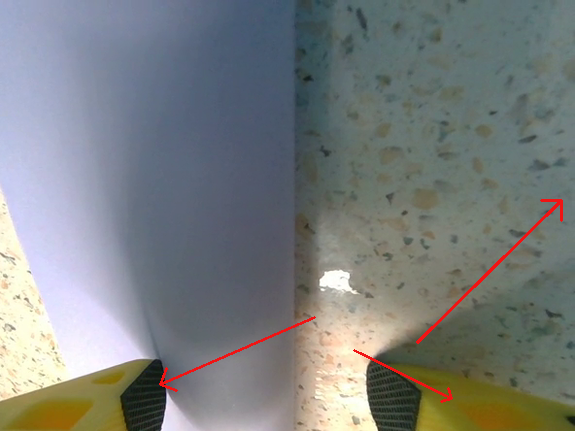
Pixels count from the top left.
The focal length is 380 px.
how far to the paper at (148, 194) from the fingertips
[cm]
About 5.3 centimeters from the paper at (148, 194).
